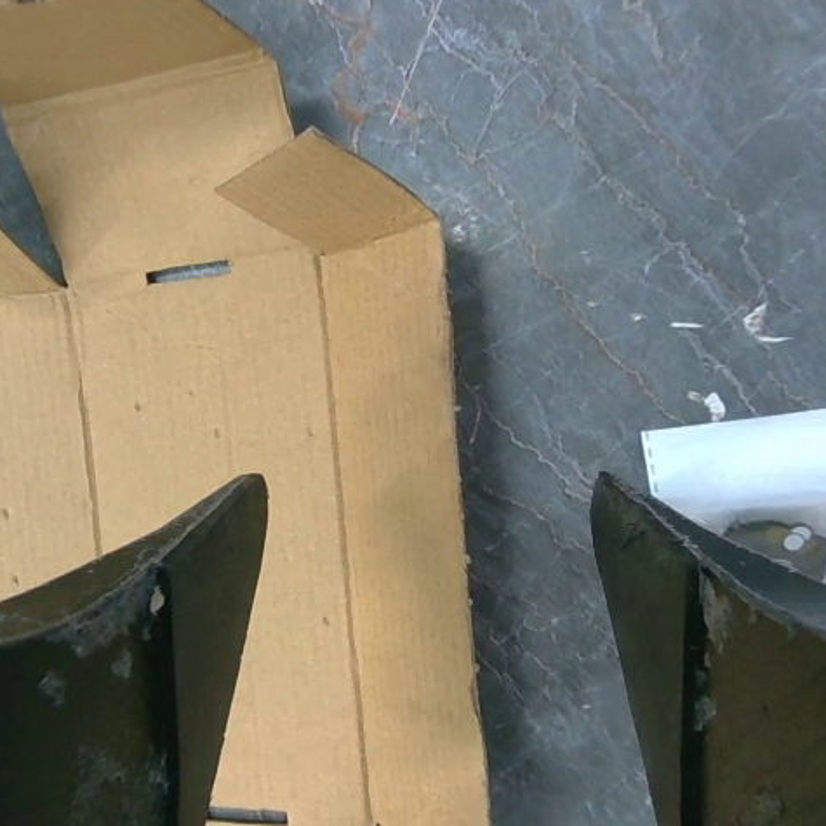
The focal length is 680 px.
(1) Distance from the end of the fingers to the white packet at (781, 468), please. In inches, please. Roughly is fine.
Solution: roughly 4 inches
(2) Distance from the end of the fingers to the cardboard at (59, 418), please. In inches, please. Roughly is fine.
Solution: roughly 6 inches
